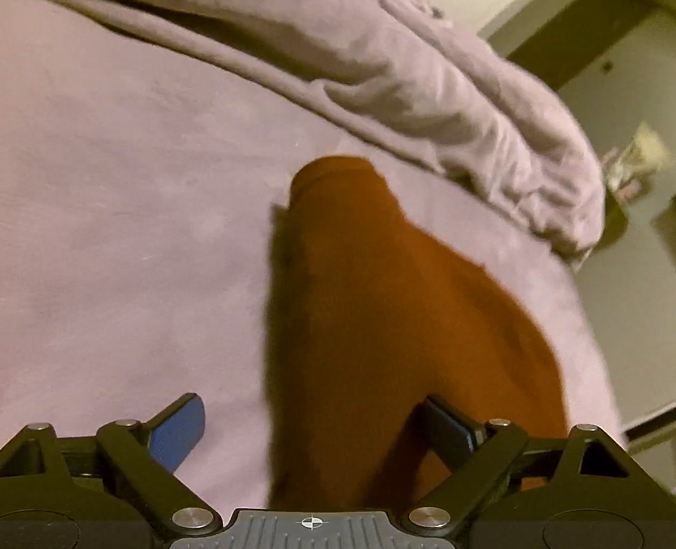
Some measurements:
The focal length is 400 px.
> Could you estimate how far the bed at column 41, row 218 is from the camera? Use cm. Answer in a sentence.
The depth of the bed at column 41, row 218 is 14.9 cm.
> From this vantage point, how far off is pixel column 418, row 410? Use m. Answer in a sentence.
In camera coordinates, pixel column 418, row 410 has a depth of 0.142 m.
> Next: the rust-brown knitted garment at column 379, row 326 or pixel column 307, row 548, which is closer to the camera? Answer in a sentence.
Depth-wise, of the rust-brown knitted garment at column 379, row 326 and pixel column 307, row 548, the nearer is pixel column 307, row 548.
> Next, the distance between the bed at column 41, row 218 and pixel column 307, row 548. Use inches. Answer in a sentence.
Measured in 3D, the distance from the bed at column 41, row 218 to pixel column 307, row 548 is 7.0 in.
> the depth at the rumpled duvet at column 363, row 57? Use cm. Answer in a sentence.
The distance between the lens and the rumpled duvet at column 363, row 57 is 35.3 cm.
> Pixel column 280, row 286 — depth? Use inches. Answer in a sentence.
From the lens, pixel column 280, row 286 is about 8.5 in away.
